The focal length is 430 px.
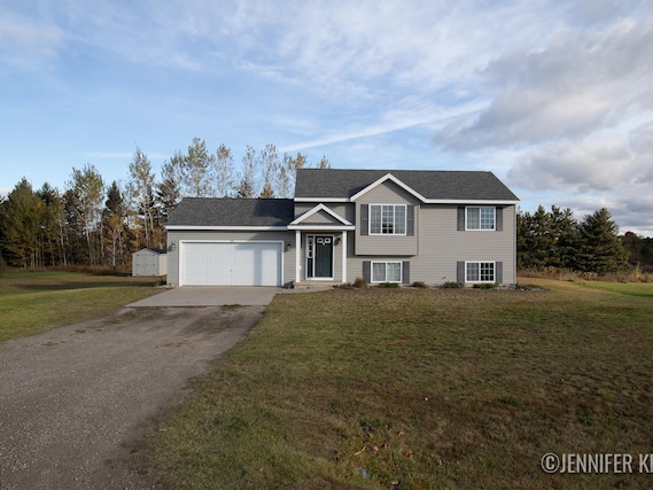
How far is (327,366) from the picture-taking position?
7140 mm

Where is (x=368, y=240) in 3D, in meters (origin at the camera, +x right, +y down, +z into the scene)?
(2.07, -0.22, 20.70)

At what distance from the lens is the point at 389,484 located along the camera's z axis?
376cm

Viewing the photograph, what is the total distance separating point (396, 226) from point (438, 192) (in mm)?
3040

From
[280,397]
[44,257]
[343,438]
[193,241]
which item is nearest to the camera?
[343,438]

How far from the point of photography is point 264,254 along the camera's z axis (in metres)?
21.2

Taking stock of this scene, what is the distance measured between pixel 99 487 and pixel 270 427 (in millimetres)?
1672

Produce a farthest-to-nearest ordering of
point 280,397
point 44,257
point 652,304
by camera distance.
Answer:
point 44,257
point 652,304
point 280,397

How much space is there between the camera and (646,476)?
3962 millimetres

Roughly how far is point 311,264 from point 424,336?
12.2 meters

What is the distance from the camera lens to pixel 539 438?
456cm

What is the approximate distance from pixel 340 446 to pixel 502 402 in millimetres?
2427

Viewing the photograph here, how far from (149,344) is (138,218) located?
3704 centimetres

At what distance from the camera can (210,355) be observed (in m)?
8.13

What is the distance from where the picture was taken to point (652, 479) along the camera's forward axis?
12.9 feet

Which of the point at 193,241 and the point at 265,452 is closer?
the point at 265,452

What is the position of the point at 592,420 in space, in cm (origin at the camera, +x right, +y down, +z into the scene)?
(315, 208, 498)

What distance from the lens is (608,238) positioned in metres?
36.7

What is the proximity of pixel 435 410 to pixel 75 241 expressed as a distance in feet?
172

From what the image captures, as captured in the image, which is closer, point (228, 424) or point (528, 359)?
point (228, 424)

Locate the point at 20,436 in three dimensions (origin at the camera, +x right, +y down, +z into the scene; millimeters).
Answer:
(-3219, 2016, 4615)

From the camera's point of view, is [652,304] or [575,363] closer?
[575,363]

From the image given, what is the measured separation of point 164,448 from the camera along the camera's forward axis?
13.9 feet
